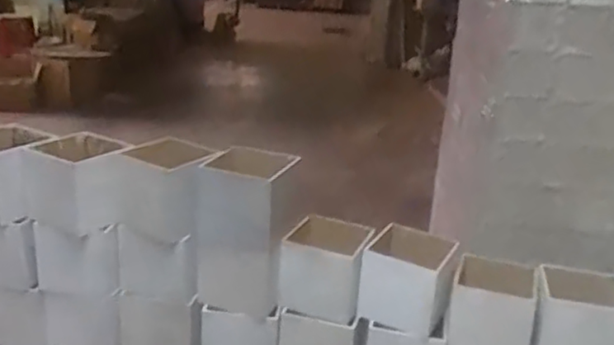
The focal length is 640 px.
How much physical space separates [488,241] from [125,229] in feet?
3.637

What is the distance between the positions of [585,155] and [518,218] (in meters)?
0.226

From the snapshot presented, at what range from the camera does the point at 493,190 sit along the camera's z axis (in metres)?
1.736

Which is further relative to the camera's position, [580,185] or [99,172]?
[580,185]

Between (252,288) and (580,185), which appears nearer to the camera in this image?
(252,288)

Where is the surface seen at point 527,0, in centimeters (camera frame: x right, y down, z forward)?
(51.9, -40.4, 150.7)

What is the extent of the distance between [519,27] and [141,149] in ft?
3.287

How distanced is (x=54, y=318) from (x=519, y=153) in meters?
1.160

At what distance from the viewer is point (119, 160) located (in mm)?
859

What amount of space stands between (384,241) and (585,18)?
34.92 inches

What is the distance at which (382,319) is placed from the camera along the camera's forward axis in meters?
0.914

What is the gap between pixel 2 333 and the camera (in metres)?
1.005

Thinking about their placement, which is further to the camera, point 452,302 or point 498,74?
point 498,74

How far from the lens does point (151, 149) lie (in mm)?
954

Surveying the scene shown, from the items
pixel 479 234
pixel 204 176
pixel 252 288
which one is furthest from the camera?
pixel 479 234

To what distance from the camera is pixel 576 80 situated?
1.563m

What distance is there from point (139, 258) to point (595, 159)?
1.190 m

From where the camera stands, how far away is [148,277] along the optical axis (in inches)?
37.05

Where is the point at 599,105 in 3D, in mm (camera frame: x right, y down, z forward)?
(715, -164, 1567)

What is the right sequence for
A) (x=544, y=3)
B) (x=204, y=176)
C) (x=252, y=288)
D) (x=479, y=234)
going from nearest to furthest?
1. (x=204, y=176)
2. (x=252, y=288)
3. (x=544, y=3)
4. (x=479, y=234)

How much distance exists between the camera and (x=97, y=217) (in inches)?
35.48

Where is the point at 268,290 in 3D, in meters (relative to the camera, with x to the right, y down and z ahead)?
(-0.055, 0.169, 0.922)

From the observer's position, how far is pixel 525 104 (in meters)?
1.607
